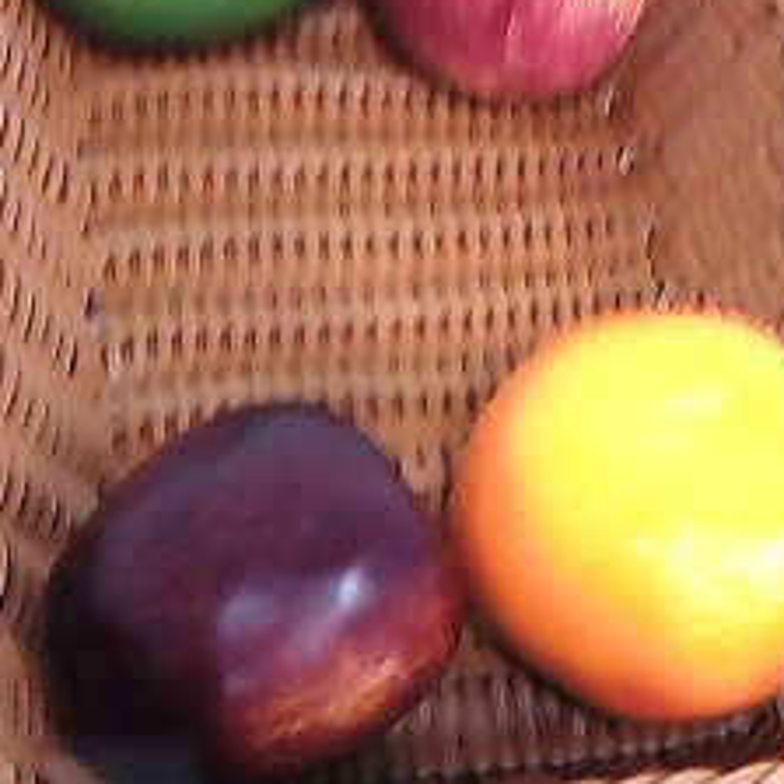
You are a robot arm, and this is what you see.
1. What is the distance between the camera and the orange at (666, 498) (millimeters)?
265 mm
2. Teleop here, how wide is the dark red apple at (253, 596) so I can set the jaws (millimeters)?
62 mm
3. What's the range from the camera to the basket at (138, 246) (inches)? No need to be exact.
14 in
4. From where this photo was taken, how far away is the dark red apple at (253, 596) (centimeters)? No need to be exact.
25 cm
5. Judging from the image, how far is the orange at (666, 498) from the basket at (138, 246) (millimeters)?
146 mm
